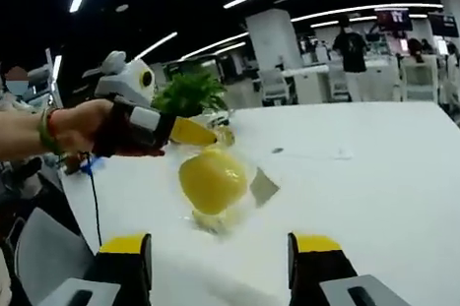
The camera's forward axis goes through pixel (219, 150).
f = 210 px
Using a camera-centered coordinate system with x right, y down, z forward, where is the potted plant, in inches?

(-5.2, -8.4, 34.5)

